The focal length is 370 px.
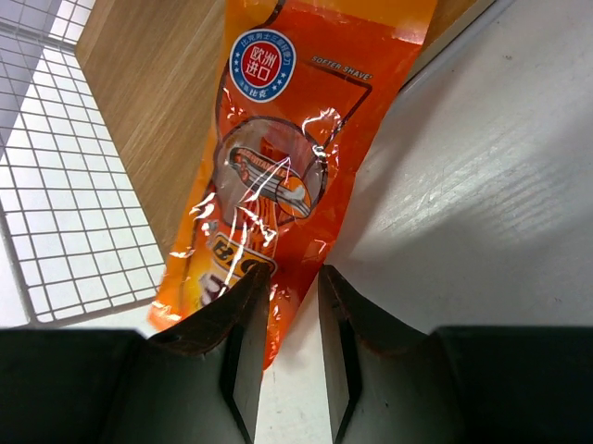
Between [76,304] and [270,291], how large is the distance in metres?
0.091

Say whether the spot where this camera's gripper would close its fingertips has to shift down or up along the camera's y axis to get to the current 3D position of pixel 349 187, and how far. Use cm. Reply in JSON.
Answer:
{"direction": "up", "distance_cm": 3.1}

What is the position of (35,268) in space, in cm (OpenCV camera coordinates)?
(-11.5, 2.1, 16.0)

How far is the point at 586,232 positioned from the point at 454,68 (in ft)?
0.217

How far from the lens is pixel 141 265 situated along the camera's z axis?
19.8 centimetres

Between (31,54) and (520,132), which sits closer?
(520,132)

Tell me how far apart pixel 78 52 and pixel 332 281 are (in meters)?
0.251

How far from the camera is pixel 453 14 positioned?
11.2 centimetres

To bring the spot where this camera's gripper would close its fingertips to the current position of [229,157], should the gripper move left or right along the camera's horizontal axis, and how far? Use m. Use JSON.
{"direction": "left", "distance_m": 0.023}

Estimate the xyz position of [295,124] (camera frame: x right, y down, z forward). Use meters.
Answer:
(0.000, -0.035, 0.131)

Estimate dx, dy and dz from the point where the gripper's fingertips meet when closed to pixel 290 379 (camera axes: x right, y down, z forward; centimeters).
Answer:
(0.1, 5.9, 2.8)

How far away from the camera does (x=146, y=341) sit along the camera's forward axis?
40 millimetres

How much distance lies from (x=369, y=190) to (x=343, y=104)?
0.122 feet

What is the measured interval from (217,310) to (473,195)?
9.2 centimetres

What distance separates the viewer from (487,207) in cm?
12.1

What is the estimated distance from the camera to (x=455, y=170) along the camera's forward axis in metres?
0.127

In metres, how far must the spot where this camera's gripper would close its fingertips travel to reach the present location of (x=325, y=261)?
0.020

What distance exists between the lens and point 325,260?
0.160 m

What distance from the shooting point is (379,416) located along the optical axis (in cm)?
5.3

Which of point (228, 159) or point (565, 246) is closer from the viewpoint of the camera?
point (565, 246)

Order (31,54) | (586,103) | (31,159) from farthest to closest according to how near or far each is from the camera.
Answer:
(31,54) > (31,159) > (586,103)

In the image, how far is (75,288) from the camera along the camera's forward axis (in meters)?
0.168

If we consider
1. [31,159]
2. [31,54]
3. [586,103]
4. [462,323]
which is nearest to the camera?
[586,103]

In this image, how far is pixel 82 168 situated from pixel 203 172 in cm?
9.7

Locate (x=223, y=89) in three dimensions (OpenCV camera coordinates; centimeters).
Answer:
(-2.7, -5.0, 13.8)

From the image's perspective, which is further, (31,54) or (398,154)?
(31,54)

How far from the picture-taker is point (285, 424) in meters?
0.181
